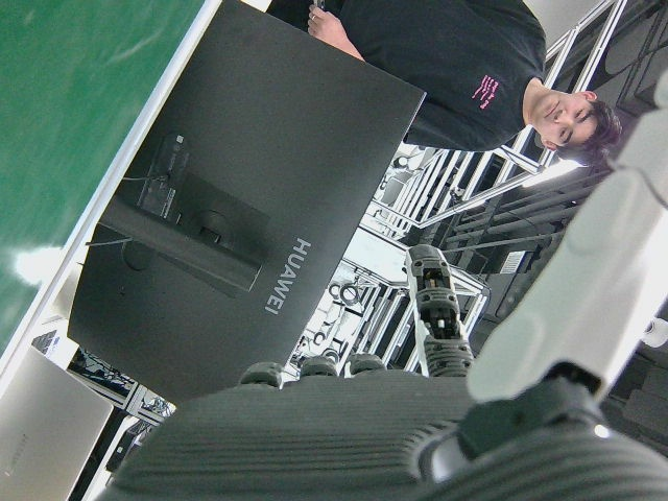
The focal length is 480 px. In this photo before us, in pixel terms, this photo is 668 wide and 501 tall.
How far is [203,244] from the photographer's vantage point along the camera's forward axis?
54.4 centimetres

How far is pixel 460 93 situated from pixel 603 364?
158.1 cm

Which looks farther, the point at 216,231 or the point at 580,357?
the point at 216,231

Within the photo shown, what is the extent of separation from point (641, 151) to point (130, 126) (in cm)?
21.8

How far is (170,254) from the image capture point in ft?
1.778

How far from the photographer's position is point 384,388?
9.9cm

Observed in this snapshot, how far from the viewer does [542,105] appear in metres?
1.539

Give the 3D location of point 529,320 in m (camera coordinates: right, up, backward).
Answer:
(0.030, -0.010, -0.074)

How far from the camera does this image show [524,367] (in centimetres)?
7.2

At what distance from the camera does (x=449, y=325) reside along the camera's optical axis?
19.1 centimetres

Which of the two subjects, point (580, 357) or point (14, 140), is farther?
point (14, 140)

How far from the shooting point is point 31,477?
741mm

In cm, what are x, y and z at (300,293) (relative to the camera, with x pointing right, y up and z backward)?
(-4.4, -5.0, -60.8)

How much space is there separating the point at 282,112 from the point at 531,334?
53.6cm

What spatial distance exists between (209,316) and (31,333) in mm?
398

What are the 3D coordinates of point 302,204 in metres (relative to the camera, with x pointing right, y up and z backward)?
(-0.040, 0.060, -0.585)

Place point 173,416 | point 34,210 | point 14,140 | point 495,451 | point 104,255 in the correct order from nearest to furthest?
point 495,451 → point 173,416 → point 14,140 → point 34,210 → point 104,255

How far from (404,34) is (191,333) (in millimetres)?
1184

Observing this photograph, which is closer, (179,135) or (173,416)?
(173,416)

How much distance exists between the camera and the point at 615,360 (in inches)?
2.70

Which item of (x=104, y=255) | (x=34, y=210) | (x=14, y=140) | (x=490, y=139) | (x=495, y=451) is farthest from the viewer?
(x=490, y=139)

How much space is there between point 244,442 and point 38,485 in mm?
859

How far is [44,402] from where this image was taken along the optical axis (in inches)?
29.19
